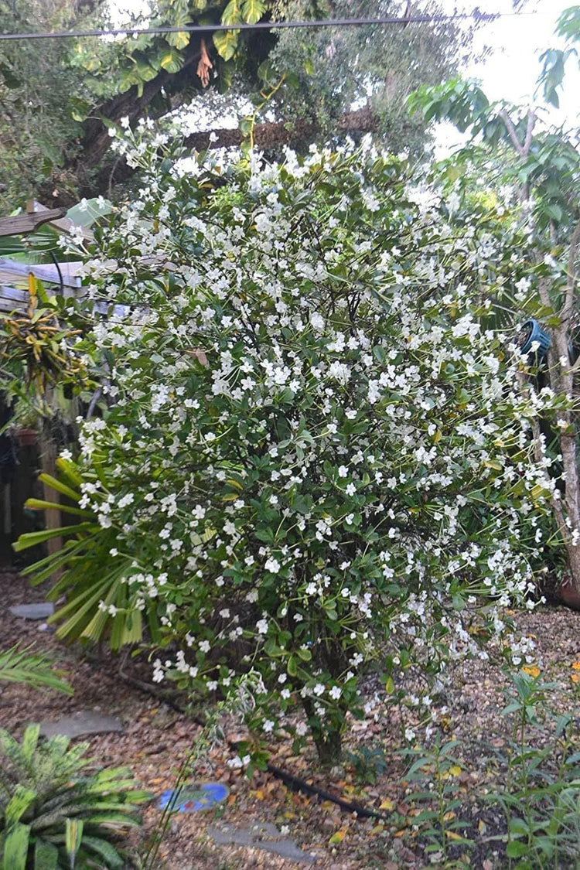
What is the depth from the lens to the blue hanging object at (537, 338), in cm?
490.4
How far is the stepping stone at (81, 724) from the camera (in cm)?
293.4
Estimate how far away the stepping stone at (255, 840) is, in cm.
227.7
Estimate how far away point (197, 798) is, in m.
2.44
